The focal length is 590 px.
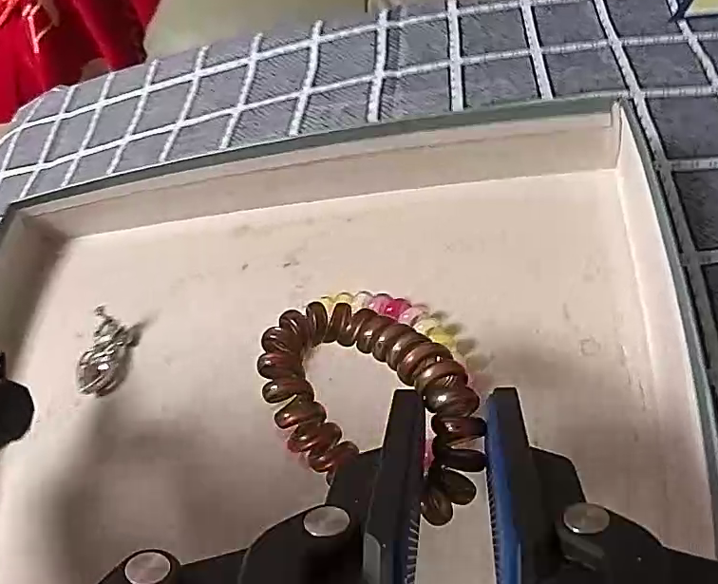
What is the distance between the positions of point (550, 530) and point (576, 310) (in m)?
0.116

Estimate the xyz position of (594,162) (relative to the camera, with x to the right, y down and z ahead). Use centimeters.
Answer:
(8.6, -4.8, 19.9)

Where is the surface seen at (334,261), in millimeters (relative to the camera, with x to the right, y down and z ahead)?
(-9, -11, 217)

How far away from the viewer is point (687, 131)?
201mm

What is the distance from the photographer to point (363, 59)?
28.7cm

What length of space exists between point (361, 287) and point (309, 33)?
184mm

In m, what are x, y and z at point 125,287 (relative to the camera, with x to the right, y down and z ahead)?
(-0.104, -0.001, 0.246)

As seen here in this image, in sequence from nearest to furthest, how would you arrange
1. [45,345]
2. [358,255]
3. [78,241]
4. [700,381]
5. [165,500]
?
[700,381] < [165,500] < [358,255] < [45,345] < [78,241]

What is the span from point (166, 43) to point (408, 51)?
1.160 feet

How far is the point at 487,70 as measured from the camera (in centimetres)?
25.4

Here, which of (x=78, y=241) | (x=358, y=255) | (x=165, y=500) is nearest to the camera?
(x=165, y=500)

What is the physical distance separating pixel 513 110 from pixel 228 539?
172 millimetres

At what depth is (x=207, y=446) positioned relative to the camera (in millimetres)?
193

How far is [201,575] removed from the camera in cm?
7.3

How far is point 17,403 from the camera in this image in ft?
0.564

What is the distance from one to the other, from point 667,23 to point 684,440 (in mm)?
216

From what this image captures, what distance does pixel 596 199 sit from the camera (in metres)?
0.197

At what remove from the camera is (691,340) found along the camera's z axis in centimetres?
13.0

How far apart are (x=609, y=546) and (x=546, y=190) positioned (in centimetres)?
16.0

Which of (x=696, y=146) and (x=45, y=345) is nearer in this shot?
(x=696, y=146)

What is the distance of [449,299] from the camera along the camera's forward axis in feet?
0.637

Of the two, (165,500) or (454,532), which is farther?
(165,500)

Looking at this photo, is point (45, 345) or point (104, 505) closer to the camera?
point (104, 505)
